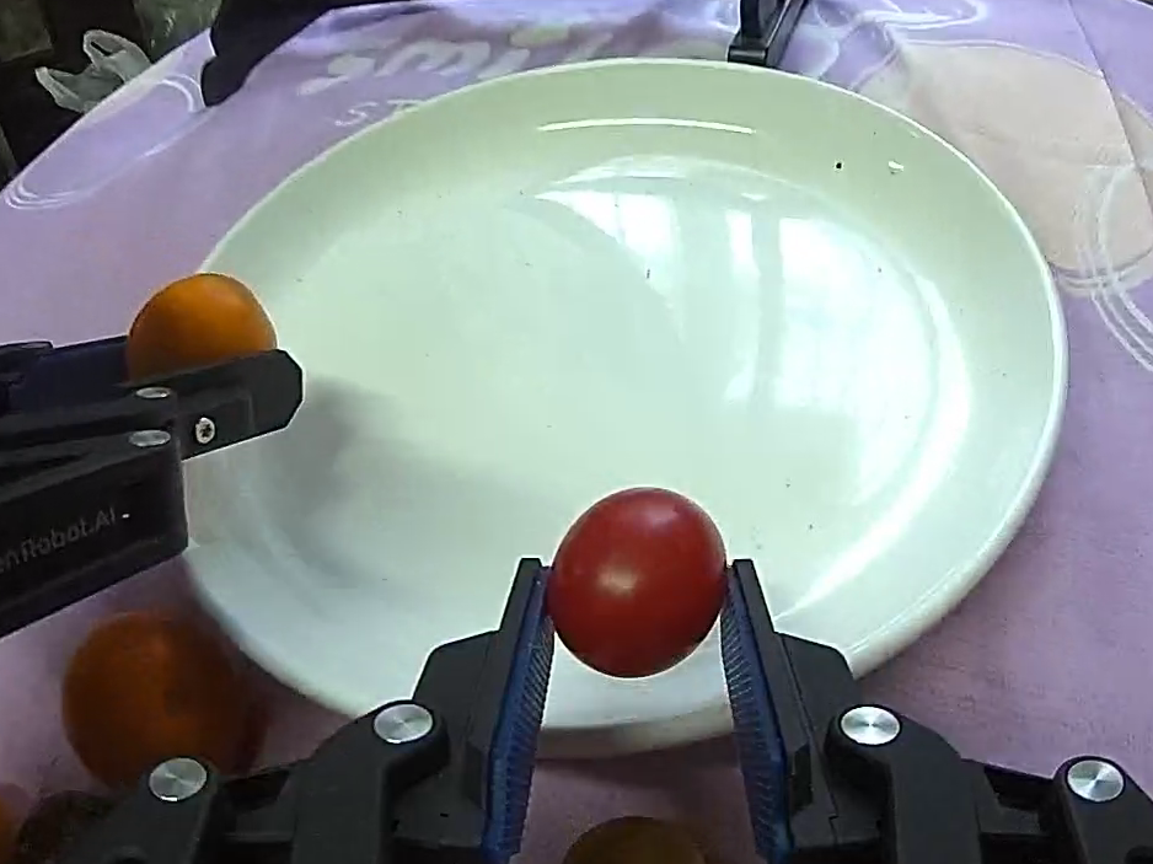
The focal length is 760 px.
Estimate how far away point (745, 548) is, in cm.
16.9
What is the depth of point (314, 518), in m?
0.183
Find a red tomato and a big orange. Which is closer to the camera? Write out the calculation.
Red tomato: at (643, 565), depth: about 10.2 cm
Big orange: at (192, 322), depth: about 15.3 cm
Depths: 10.2 < 15.3
Closer: red tomato
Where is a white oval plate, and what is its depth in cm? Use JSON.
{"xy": [739, 289], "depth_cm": 22.6}
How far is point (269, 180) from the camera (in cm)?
30.6
